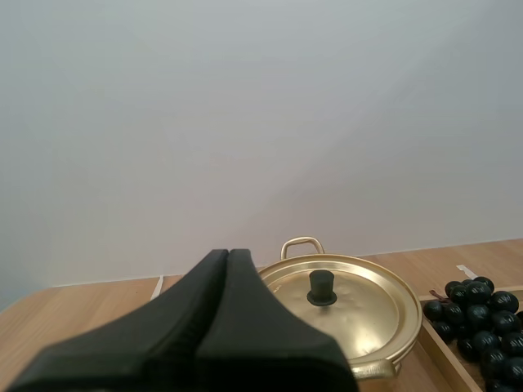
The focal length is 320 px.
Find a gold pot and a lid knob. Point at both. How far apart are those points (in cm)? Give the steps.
Gold pot: pixel (373, 320), depth: about 26.8 cm
Lid knob: pixel (320, 296), depth: about 29.0 cm
Gap in the image plane: about 4.3 cm
Depth gap = 29.0 - 26.8 = 2.2 cm
Total distance = sqrt(gap in the image plane^2 + depth gap^2) = sqrt(4.3^2 + 2.2^2) = 4.8 cm
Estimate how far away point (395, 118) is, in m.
0.459
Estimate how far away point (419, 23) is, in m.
0.422
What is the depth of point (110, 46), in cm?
40.5
